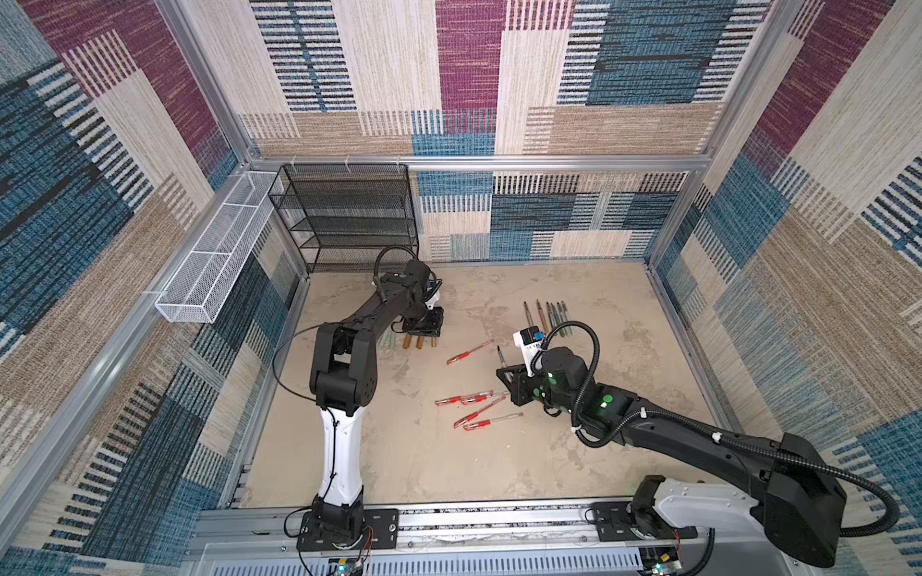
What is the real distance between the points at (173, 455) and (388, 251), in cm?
60.4
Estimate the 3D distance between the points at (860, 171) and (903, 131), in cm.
7.0
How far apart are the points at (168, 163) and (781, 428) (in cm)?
136.0
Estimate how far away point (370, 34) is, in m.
0.740
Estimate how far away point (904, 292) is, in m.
0.545
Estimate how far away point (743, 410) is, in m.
0.882
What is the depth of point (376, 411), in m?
0.913
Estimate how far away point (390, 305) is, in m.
0.689
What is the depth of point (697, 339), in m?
1.048
